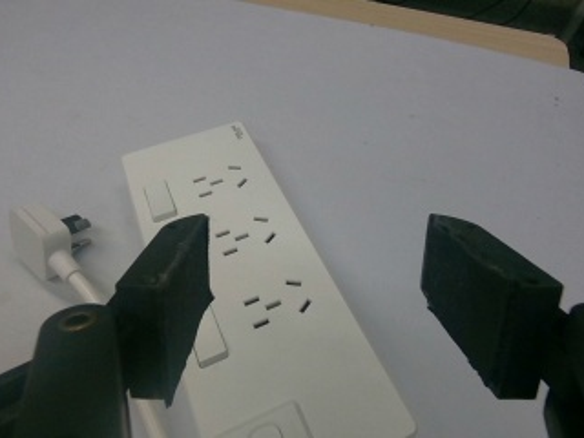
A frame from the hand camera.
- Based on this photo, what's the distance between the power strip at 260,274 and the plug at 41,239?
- 11.7cm
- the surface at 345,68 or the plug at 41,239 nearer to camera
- The plug at 41,239
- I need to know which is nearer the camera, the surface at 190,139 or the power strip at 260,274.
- The power strip at 260,274
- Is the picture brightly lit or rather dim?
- The picture is rather dim, with soft, muted light.
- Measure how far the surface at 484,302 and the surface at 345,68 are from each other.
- 32.2cm
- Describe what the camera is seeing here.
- A white power strip with several sockets and switches lies on a pale tabletop, with a white plug and cable to its left. Two dark gripper fingers reach in from the left and right sides of the view. The light wooden edge of the table shows at the top.
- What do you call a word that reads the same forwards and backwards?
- A palindrome
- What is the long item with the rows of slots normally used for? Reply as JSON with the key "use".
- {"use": "supplying mains power to several devices at once"}
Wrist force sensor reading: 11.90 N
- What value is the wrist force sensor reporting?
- The wrist force sensor is reporting 11.90 N.
